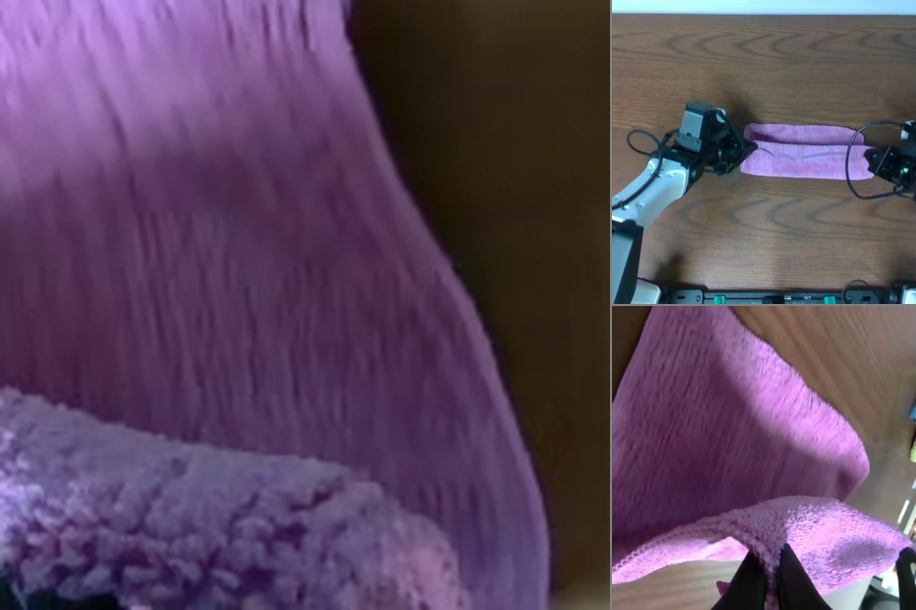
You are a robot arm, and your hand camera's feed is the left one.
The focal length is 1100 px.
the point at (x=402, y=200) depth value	170 mm.
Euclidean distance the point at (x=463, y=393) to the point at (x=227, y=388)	37 mm.
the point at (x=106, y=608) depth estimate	79 mm.
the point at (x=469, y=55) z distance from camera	172 mm.
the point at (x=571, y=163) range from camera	167 mm.
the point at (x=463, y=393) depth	169 mm.
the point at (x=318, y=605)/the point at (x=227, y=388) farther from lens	The point at (x=227, y=388).
